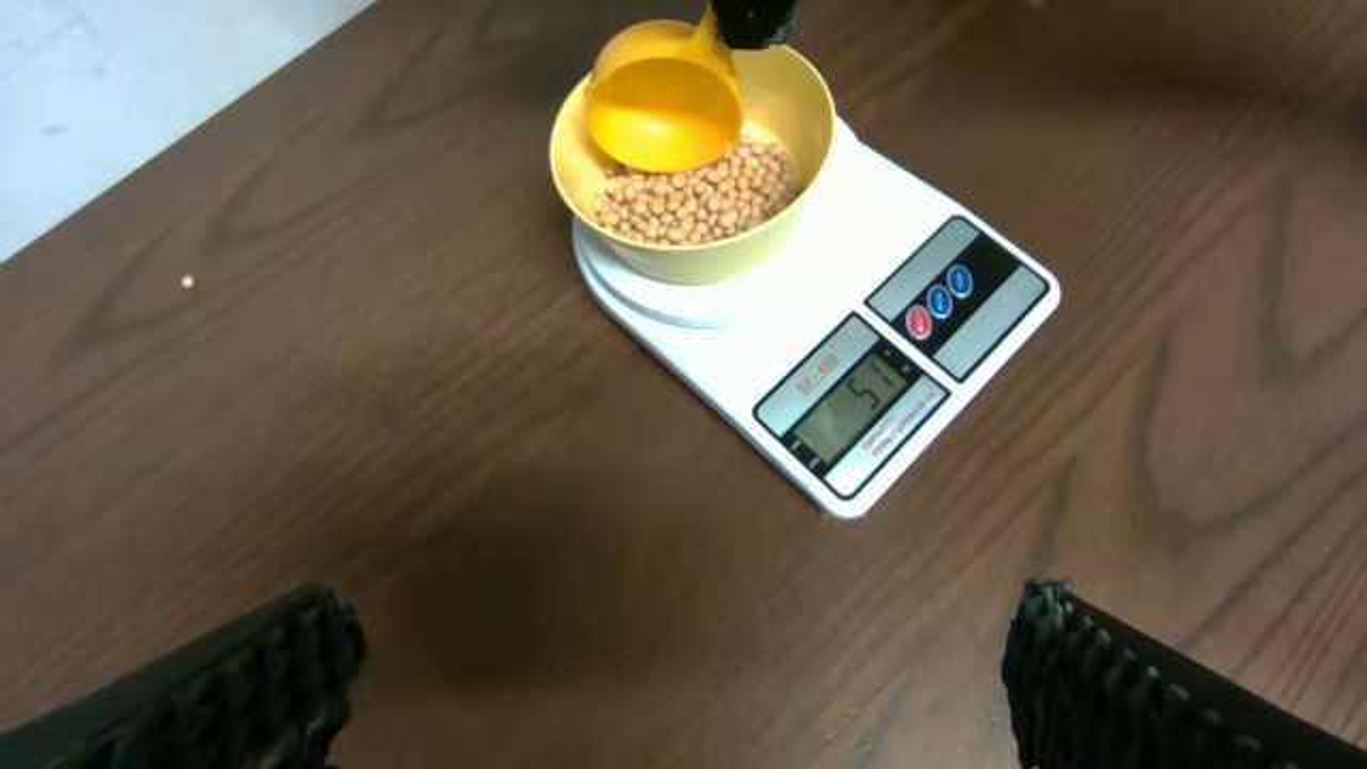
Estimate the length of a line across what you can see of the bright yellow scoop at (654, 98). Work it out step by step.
Physical size ≈ 6.4 cm
Opposite edges: (587, 114), (735, 79)
Size in the image = √((735 - 587)² + (114 - 79)²) = 152 px
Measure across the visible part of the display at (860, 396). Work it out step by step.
Physical size ≈ 4.9 cm
Opposite edges: (811, 447), (889, 368)
Size in the image = √((889 - 811)² + (447 - 368)²) = 111 px
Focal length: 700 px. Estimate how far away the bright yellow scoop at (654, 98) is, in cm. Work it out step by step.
Depth = focal length · physical size / size in the image = 700 · 6.4 / 152 = 29.5 cm
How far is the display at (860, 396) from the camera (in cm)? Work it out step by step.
Depth = focal length · physical size / size in the image = 700 · 4.9 / 111 = 30.9 cm
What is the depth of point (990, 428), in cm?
30.1
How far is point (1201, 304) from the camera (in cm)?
31.5
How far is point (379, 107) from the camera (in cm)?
43.8
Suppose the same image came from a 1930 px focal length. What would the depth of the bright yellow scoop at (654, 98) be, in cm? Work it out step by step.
Depth = focal length · physical size / size in the image = 1930 · 6.4 / 152 = 81.3 cm
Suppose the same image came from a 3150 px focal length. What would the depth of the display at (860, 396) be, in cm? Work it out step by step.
Depth = focal length · physical size / size in the image = 3150 · 4.9 / 111 = 139.1 cm
